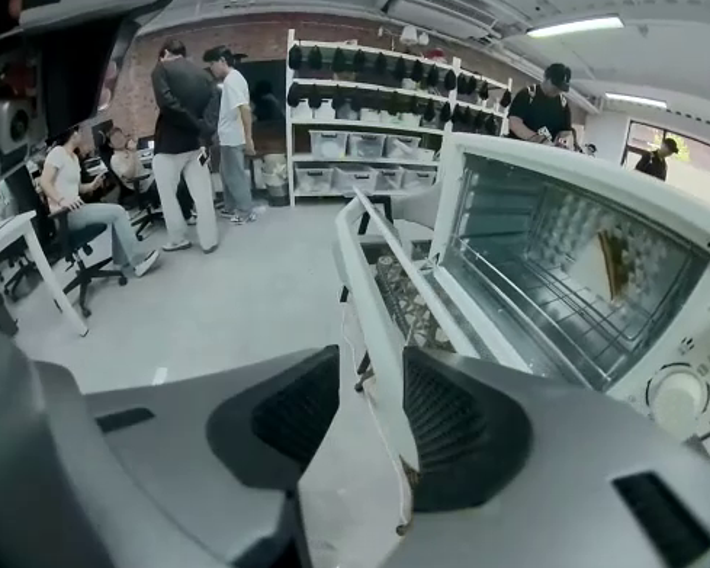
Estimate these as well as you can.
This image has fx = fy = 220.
is the camera less than 5 m away from the spot at [269, 116]
Yes

I'd like the distance from the camera to the spot at [482, 176]. Roughly is fine. Tell me briefly.
Somewhere near 0.3 m.

Which is closer to where the photo was taken from, the spot at [411, 100] or the spot at [202, 148]? Answer in a sentence.
The spot at [202, 148] is in front.

Compared with the spot at [249, 349], is the spot at [192, 276] closer to the camera?
No

At what distance from the camera does the spot at [170, 198] appear? Roughly is fine. Tell me briefly.
About 1.5 m from the camera.

